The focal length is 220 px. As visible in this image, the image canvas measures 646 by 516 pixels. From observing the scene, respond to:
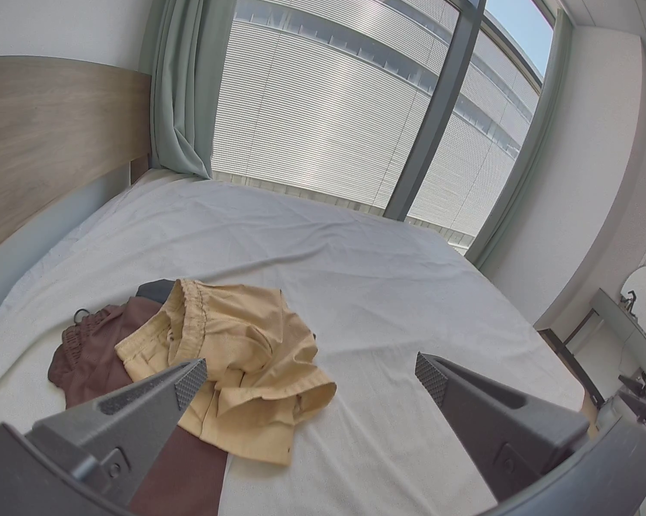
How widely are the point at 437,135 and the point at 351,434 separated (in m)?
1.591

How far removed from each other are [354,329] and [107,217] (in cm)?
81.4

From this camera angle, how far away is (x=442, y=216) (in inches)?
65.89

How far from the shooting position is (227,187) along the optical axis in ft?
3.370

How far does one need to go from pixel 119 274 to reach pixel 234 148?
36.54 inches

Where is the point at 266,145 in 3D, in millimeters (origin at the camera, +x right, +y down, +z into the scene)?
(-306, -617, 1118)

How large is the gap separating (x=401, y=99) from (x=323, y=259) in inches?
46.62

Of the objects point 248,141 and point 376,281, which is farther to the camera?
point 248,141

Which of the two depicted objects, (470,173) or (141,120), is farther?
(470,173)

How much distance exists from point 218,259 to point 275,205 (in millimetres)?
527

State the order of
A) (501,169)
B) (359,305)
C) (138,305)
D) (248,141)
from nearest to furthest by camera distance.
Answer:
(138,305) → (359,305) → (248,141) → (501,169)

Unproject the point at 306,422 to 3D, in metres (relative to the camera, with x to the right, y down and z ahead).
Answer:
(-0.024, 0.279, 0.329)

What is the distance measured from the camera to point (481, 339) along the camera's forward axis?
26.35 inches

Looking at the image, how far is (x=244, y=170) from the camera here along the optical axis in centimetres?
115.4

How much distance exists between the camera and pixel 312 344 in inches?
15.57

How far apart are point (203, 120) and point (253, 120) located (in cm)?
26.5

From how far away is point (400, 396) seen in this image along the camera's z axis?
423 millimetres

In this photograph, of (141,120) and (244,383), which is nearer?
(244,383)

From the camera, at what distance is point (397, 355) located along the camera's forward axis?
51.4cm

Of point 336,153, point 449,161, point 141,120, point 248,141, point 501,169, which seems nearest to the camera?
point 141,120

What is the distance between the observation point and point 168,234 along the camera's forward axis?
57.7 cm

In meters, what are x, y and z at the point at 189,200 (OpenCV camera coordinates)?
(-0.534, -0.230, 0.786)

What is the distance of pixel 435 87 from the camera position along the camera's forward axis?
3.852 feet
